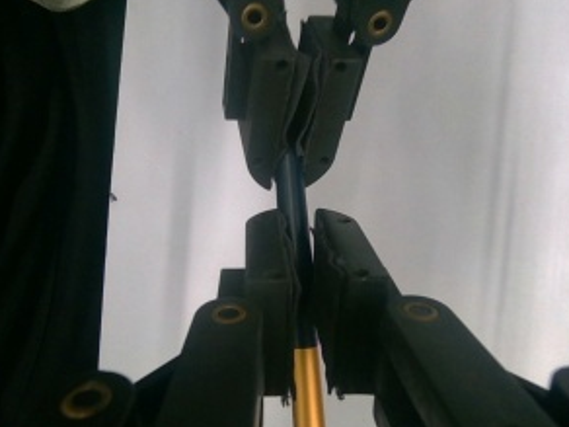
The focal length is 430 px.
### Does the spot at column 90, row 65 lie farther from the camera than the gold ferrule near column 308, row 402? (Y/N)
Y

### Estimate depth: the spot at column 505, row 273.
7.8 inches

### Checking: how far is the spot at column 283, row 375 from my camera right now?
3.1 inches

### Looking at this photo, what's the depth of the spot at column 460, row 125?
7.6 inches

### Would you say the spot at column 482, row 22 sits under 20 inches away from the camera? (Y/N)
Y

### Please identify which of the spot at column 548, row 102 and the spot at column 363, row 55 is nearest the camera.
the spot at column 363, row 55

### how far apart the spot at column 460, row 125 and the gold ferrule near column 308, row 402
5.9 inches

